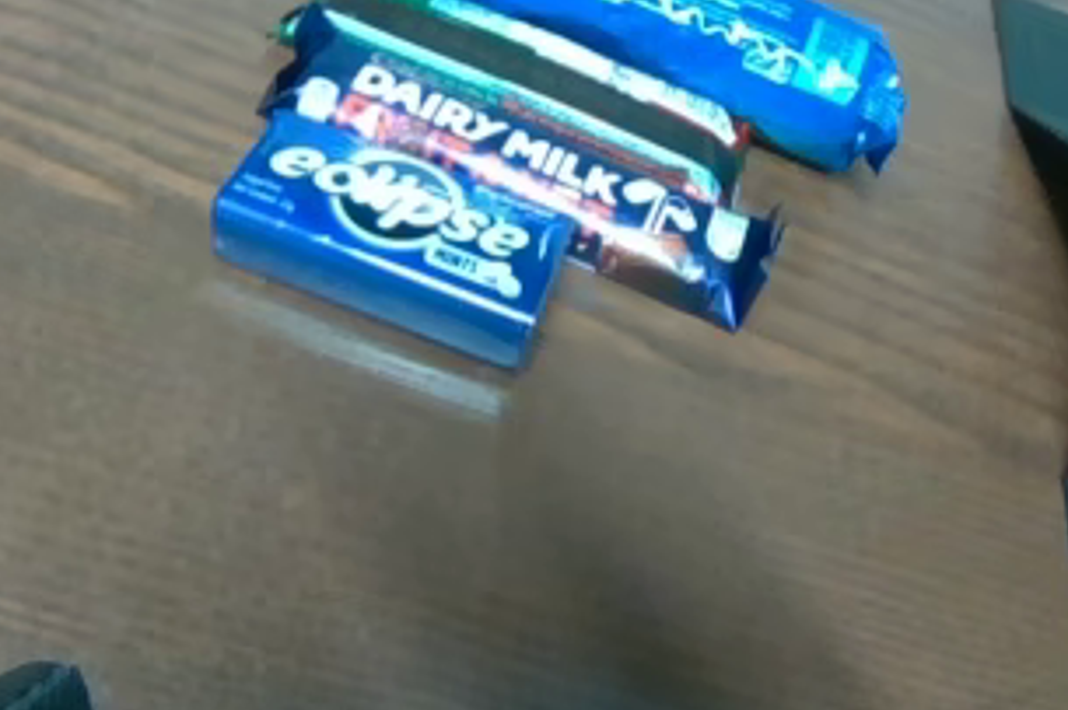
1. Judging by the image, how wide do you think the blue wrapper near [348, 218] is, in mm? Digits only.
41
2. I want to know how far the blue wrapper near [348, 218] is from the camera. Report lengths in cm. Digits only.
26.2
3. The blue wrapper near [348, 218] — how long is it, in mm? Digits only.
77
